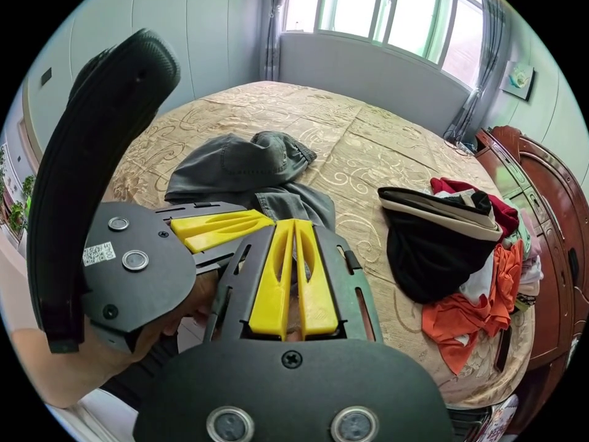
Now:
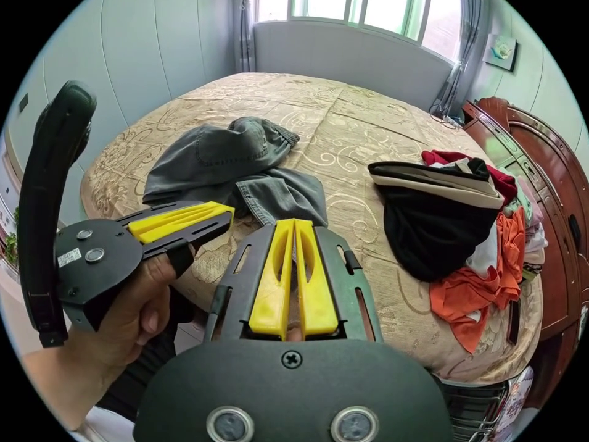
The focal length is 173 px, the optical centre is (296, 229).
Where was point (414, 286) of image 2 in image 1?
[408, 306]
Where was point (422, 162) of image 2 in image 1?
[429, 188]
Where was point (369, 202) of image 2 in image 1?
[375, 224]
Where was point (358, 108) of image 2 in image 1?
[374, 129]
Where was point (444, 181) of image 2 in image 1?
[447, 211]
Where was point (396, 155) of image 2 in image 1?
[406, 180]
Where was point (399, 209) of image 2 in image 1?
[402, 234]
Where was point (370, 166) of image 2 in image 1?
[379, 190]
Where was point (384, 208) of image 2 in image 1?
[388, 231]
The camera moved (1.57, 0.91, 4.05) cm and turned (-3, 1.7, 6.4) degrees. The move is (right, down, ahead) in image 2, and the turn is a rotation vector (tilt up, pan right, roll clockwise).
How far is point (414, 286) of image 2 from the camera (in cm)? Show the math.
In image 1: (408, 306)
Lens distortion: too large to triangulate
Depth by eye ≈ 35.2 cm
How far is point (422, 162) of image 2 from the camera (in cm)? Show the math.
In image 1: (429, 188)
Lens distortion: too large to triangulate
Depth by eye ≈ 65.9 cm
